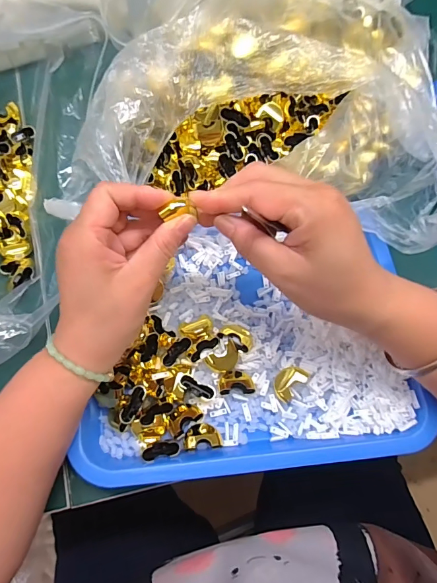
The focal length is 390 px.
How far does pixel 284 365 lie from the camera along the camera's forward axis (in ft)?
1.082

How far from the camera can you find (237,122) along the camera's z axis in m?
0.382

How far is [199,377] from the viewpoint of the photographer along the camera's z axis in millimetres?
318

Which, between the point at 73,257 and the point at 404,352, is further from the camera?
the point at 404,352

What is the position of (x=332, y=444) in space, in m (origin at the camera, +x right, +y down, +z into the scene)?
(0.087, 0.118, 0.302)

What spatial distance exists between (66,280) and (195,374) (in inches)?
5.33

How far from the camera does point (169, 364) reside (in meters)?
0.305

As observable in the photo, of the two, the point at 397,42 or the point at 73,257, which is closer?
the point at 73,257

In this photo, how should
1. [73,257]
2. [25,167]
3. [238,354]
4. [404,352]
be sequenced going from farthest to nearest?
[25,167] > [238,354] > [404,352] > [73,257]

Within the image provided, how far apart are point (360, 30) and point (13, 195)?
0.374 m

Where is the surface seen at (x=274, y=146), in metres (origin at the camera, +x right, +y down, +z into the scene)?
(0.052, -0.140, 0.395)

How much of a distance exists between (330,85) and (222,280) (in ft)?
0.579

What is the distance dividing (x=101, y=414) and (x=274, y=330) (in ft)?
0.538

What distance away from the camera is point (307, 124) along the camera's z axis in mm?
396

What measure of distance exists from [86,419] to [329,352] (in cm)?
20.5

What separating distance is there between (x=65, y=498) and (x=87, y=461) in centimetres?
4.2

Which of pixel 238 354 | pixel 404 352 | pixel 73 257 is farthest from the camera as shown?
pixel 238 354

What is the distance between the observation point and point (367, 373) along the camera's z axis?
0.329 m

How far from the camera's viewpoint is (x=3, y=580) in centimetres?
22.6

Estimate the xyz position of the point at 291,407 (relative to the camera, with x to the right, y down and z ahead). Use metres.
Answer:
(0.059, 0.096, 0.318)

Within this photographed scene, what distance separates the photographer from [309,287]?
0.246 m

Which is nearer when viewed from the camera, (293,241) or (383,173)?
(293,241)

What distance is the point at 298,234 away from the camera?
242mm
